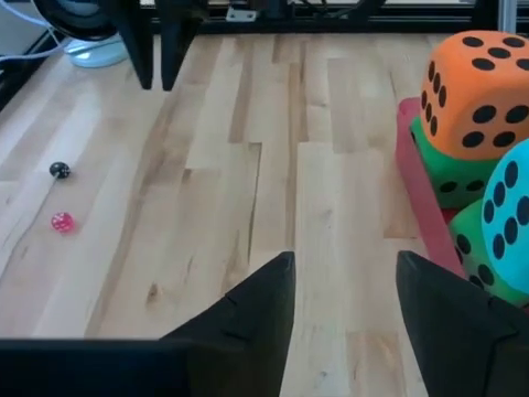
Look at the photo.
<question>To move the orange die at (487, 81) farther from the frame's centre, would a right or left pan of the camera help?</question>
<answer>left</answer>
<question>If the photo were flipped horizontally, which side would the green die at (465, 225) be on, right or left?</question>
<answer>left</answer>
